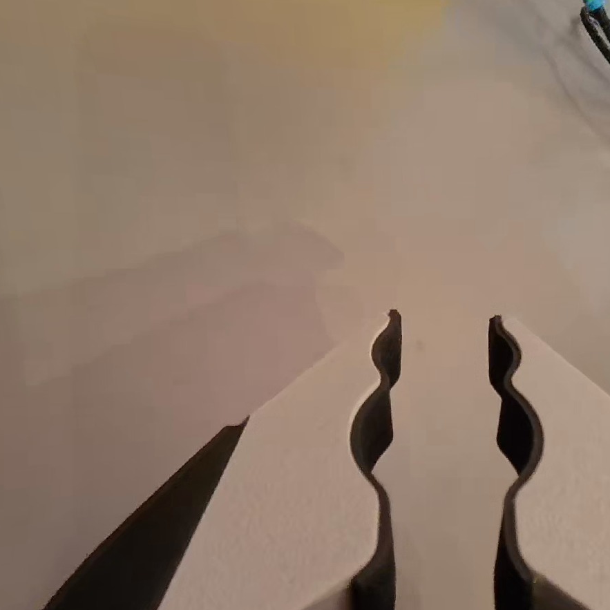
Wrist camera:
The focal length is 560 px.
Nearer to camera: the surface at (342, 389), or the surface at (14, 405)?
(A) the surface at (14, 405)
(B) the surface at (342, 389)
(B) the surface at (342, 389)
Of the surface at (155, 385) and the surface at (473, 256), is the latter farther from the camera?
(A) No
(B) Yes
(B) Yes
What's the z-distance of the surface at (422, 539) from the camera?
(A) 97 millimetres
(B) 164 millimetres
(B) 164 millimetres
